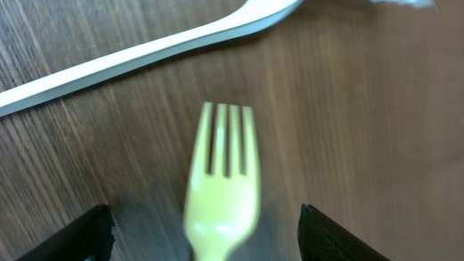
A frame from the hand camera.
The left-right offset of the pale fork at (223,188) with respect to the end effector is 0.7 cm to the right.
Viewed through the wrist-mounted camera, the pale fork at (223,188) is displaced vertically from the gripper's boresight by 0.4 cm up.
The approach depth from the fingertips to the pale fork at (223,188) is about 1.1 cm.
